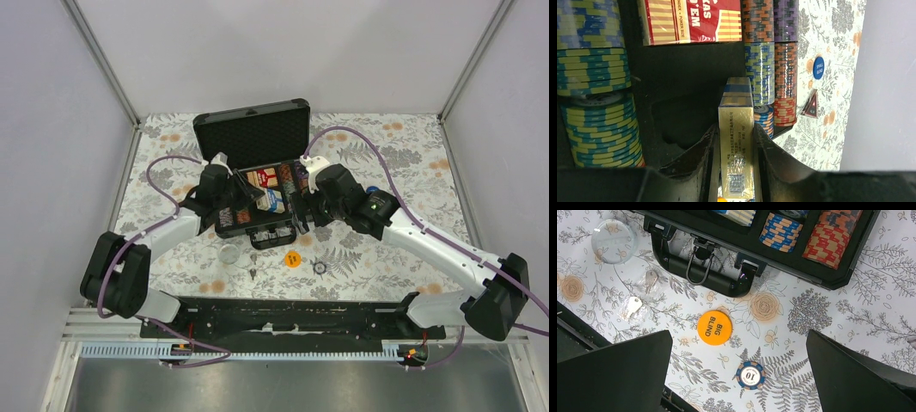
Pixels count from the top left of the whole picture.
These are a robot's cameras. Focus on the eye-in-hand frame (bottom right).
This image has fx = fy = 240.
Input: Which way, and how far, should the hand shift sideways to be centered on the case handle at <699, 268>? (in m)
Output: left: 0.049
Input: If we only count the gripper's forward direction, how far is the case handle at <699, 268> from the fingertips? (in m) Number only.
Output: 0.155
